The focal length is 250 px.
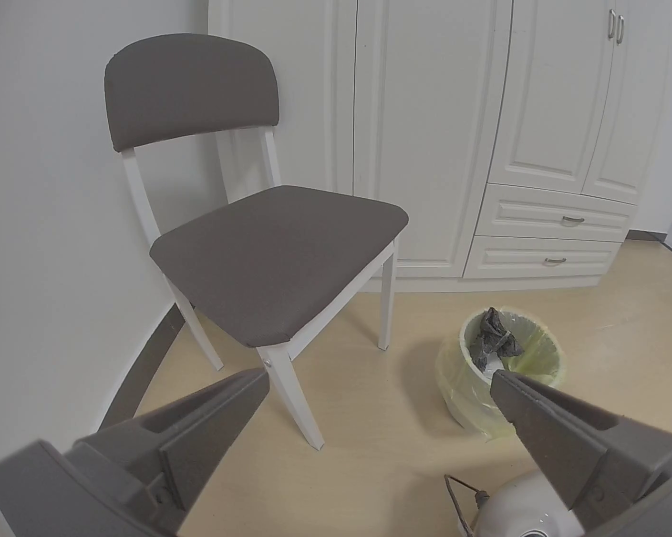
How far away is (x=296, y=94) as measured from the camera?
545 millimetres

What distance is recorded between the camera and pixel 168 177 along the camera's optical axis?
710 mm

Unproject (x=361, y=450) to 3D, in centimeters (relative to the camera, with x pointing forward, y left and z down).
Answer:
(49.3, -4.3, 41.8)

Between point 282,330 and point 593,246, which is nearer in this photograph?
point 282,330

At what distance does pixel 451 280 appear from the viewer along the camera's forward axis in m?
0.85

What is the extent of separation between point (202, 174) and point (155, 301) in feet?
1.54

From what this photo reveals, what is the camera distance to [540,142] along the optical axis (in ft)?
1.68

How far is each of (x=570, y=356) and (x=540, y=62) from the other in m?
0.92

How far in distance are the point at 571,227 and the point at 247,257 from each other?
3.381ft

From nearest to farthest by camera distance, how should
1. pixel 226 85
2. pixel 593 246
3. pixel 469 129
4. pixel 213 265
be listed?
1. pixel 213 265
2. pixel 226 85
3. pixel 469 129
4. pixel 593 246

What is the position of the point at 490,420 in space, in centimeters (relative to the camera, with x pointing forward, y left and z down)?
(35.3, -26.7, 28.4)

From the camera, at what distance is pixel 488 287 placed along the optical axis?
0.86m

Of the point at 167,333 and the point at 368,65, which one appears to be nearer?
the point at 368,65

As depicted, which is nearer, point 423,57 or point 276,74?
point 423,57

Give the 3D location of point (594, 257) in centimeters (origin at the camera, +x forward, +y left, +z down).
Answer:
(70.1, -108.8, -2.8)

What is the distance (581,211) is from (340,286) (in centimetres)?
93.4

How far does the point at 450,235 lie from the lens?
73.5 cm

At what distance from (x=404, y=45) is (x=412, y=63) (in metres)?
0.05

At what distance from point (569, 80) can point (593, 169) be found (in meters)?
0.33

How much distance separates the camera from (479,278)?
826 mm

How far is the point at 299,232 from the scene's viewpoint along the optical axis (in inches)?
15.96

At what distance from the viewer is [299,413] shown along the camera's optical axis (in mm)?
370

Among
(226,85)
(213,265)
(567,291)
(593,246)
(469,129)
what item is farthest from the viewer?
(567,291)
